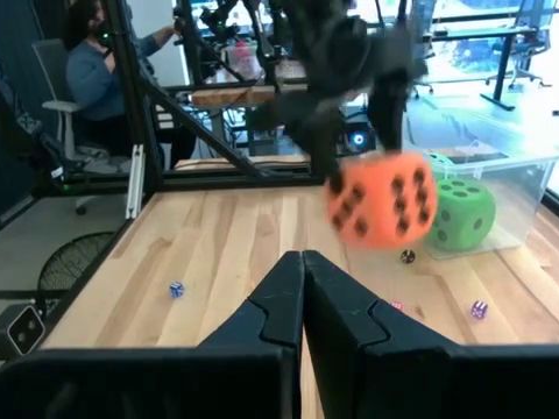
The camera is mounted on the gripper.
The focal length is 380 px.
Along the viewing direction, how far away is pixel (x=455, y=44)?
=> 3744 millimetres
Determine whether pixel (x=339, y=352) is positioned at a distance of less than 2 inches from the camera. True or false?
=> false
